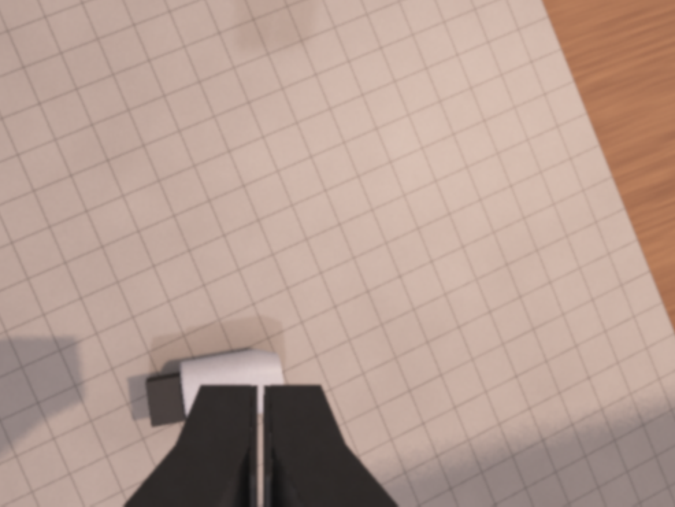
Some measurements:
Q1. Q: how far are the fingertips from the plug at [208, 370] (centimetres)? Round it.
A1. The plug at [208, 370] lies roughly 8 cm from the fingertips.

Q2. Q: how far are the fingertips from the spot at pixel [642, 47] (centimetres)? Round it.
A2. The spot at pixel [642, 47] lies roughly 19 cm from the fingertips.

